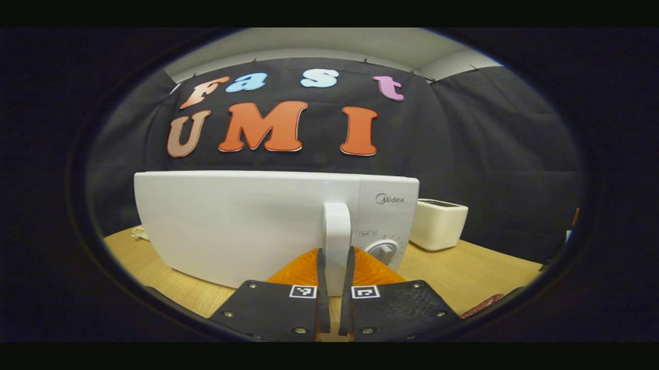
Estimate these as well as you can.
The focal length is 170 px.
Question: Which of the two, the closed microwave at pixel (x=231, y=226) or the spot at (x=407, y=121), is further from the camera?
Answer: The spot at (x=407, y=121).

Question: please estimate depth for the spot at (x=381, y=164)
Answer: About 0.601 m.

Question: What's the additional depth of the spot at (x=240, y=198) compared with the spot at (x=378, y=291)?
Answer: About 0.073 m.

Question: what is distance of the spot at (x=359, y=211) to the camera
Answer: About 0.154 m.

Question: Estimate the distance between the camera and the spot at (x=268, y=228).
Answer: About 0.147 m.

